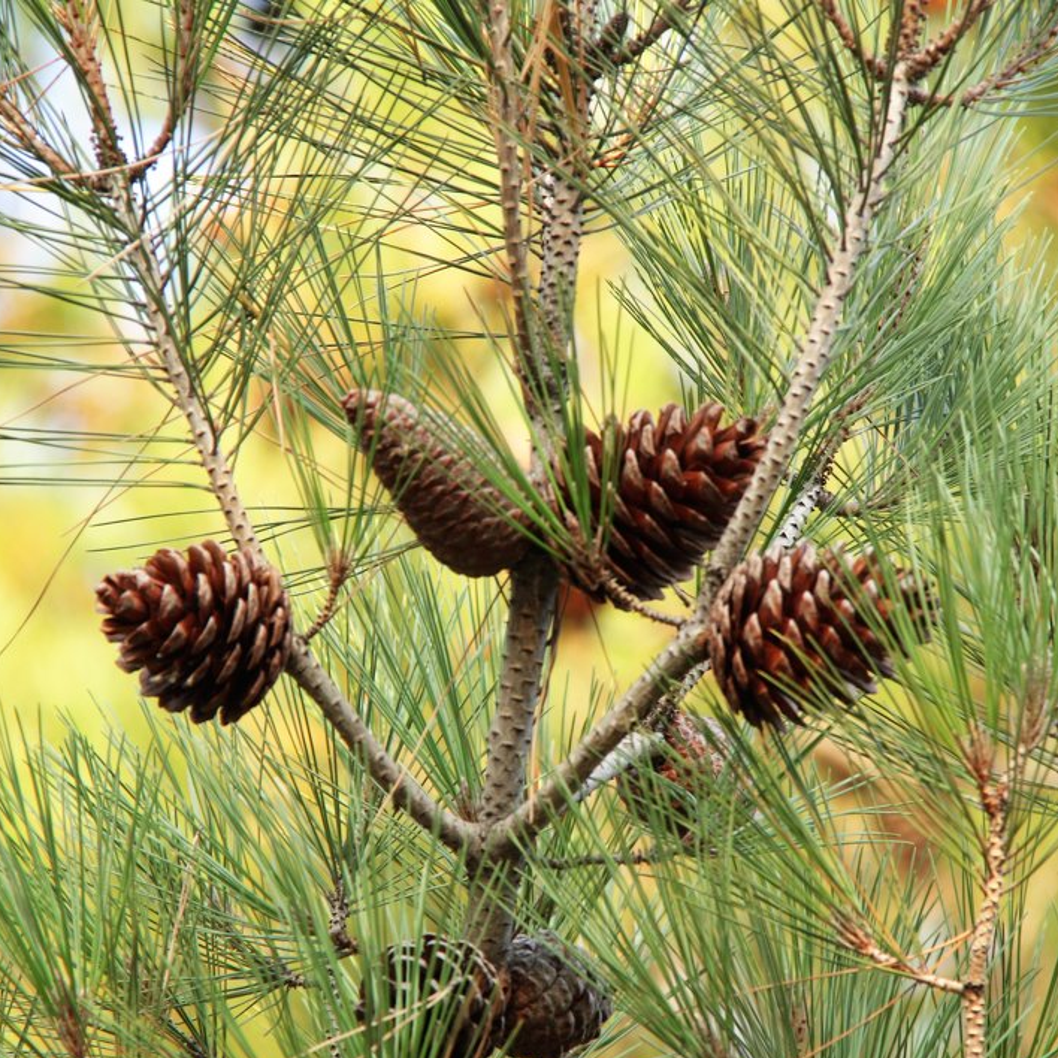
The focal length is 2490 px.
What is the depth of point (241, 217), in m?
0.978
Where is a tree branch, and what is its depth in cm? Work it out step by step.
Position in the image: (377, 755)
Endpoints: (287, 640), (466, 855)
Size in pixels = sqrt((466 - 287)**2 + (855 - 640)**2) = 280 px
Physical size ~ 10.2 cm
Distance = focal length * physical size / size in pixels = 2490 * 10.2 / 280 = 90.7 cm
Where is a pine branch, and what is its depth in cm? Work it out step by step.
Position in the image: (746, 510)
Endpoints: (520, 848), (903, 90)
Size in pixels = sqrt((903 - 520)**2 + (848 - 90)**2) = 849 px
Physical size ~ 29.6 cm
Distance = focal length * physical size / size in pixels = 2490 * 29.6 / 849 = 86.8 cm
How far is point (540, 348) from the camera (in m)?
0.888
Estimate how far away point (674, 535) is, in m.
0.882
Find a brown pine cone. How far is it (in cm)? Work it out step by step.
Position in the image: (809, 629)
Endpoints: (710, 667), (922, 586)
Size in pixels = sqrt((922 - 710)**2 + (667 - 586)**2) = 227 px
Physical size ~ 7.5 cm
Distance = focal length * physical size / size in pixels = 2490 * 7.5 / 227 = 82.3 cm
